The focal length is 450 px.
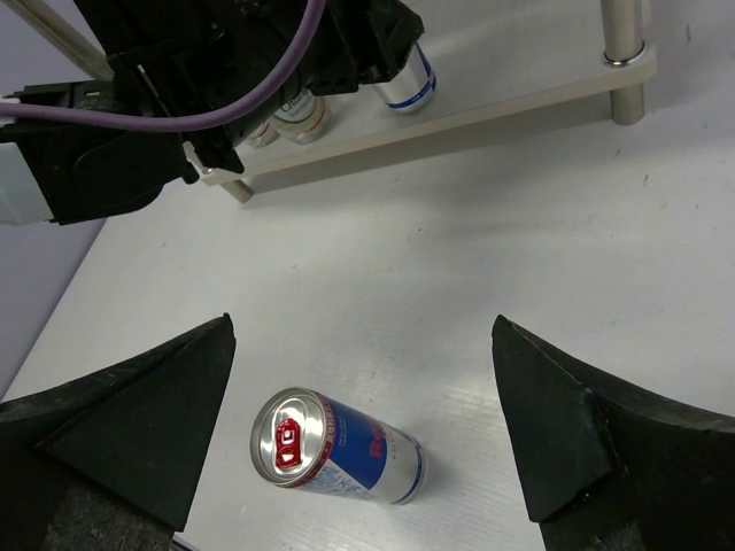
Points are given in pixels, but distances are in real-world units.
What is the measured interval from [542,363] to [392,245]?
34.7 cm

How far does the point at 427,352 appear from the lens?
373mm

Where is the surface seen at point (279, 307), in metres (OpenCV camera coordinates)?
(-0.104, 0.036, 0.483)

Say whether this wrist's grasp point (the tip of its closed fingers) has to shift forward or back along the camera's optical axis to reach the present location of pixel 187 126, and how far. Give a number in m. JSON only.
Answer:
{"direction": "forward", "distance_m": 0.082}

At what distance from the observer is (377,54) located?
309mm

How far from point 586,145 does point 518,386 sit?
33.9cm

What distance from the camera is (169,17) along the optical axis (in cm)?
21.6

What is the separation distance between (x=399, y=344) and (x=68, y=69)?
2.530 ft

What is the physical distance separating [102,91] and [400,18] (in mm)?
210

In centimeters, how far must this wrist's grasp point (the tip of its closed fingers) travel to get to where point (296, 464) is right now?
12.0

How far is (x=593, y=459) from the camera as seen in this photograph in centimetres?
7.8

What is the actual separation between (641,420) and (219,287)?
0.535 metres

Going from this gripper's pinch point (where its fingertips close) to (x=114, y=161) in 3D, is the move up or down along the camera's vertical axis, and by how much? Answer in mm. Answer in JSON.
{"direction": "up", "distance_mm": 78}

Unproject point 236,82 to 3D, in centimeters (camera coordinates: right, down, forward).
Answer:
(-7.8, -10.7, 25.0)

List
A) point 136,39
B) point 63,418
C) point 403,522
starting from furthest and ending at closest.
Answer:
1. point 403,522
2. point 136,39
3. point 63,418

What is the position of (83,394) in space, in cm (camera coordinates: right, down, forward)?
(-5.5, 2.3, 8.3)

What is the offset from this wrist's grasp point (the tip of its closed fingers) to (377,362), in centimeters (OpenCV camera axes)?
(0.6, 5.9, 24.3)

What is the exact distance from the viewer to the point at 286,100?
11.37 inches

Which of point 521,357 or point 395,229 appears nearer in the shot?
point 521,357

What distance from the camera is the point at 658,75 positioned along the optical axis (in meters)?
0.387

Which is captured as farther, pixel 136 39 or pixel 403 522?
pixel 403 522

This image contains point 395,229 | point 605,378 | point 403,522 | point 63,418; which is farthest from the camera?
point 395,229

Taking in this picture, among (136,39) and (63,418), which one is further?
(136,39)

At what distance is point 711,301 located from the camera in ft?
0.952

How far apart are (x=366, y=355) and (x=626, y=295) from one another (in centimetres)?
21.1

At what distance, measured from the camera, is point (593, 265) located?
33.9 cm

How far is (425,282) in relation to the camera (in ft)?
1.330
